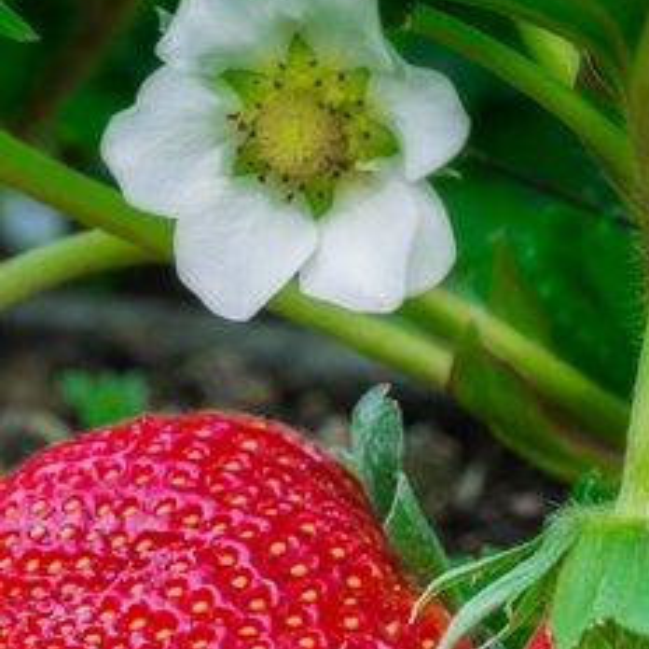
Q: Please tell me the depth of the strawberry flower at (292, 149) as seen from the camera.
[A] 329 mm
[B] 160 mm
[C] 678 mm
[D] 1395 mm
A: A
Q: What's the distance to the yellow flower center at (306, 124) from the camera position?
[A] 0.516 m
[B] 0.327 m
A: B
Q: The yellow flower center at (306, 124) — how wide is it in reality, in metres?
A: 0.013 m
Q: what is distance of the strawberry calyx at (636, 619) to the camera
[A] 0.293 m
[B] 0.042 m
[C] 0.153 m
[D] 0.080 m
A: A
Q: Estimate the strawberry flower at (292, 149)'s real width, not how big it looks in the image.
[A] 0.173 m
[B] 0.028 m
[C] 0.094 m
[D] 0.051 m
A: B
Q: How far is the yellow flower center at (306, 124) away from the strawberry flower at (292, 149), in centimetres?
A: 0.3 cm
